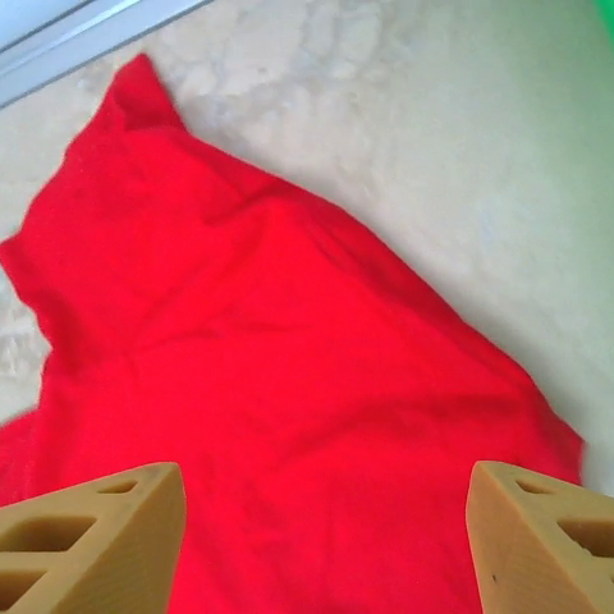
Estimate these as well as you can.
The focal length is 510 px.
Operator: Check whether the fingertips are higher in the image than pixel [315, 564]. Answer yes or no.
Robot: Yes
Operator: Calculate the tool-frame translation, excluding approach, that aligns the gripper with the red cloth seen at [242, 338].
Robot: 0.047 m left, 0.068 m down
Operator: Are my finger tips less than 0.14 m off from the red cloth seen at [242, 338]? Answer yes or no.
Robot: No
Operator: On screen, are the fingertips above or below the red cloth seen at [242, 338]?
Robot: Below
